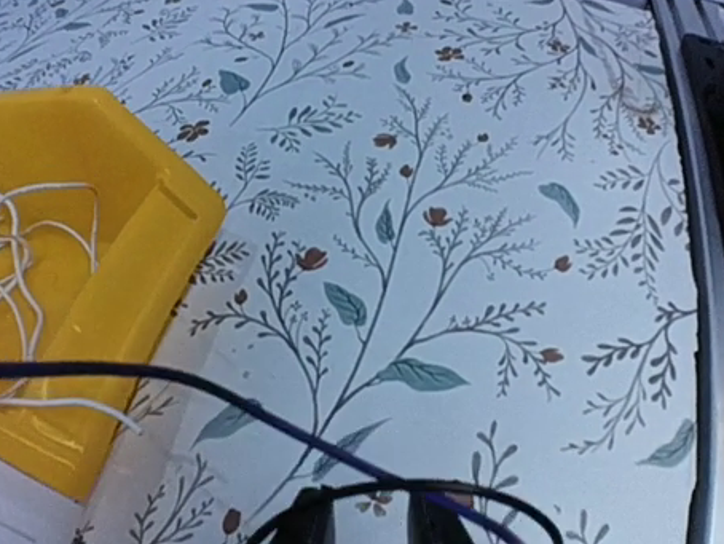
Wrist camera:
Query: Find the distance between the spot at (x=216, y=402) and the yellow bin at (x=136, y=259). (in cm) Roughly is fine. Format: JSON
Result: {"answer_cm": 6}
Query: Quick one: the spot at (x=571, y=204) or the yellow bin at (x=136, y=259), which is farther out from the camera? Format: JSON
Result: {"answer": "spot at (x=571, y=204)"}
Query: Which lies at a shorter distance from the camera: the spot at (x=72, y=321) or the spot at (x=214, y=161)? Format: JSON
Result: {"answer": "spot at (x=72, y=321)"}
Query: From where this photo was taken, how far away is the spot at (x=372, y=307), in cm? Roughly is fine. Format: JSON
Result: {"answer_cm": 20}
